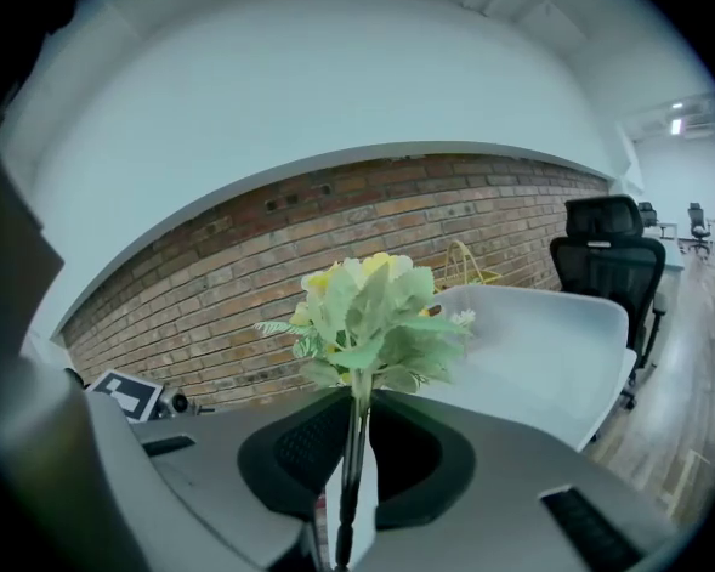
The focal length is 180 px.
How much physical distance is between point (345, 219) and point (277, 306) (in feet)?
1.25

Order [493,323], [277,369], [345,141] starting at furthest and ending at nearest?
[277,369] → [345,141] → [493,323]

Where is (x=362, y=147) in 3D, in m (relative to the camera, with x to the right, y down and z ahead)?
(0.010, -0.390, 0.450)

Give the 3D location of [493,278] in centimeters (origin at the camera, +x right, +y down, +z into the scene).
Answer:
(38.5, -2.4, 44.6)

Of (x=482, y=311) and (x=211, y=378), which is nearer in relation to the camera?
(x=482, y=311)

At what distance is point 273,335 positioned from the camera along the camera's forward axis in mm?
621

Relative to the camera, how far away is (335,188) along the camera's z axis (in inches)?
22.94

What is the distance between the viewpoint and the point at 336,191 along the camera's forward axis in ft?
1.92

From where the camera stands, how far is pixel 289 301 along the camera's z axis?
613 mm

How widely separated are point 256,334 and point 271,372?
162 mm

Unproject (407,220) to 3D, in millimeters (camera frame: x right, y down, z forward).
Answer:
(177, -236, 625)

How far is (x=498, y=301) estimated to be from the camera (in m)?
0.33

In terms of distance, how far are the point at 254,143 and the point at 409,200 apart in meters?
0.53

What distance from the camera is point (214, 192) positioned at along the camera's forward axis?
419 mm

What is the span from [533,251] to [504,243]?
9.69 inches

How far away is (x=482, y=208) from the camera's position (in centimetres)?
65.2

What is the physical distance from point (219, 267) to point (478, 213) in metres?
1.03

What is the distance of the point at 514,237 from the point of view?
68.9cm

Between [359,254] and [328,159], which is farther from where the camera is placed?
[359,254]

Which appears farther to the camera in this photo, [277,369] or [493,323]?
[277,369]

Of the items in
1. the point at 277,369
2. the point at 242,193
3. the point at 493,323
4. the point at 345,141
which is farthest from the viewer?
the point at 277,369

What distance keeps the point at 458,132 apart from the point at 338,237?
54.8cm

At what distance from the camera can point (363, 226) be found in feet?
2.00
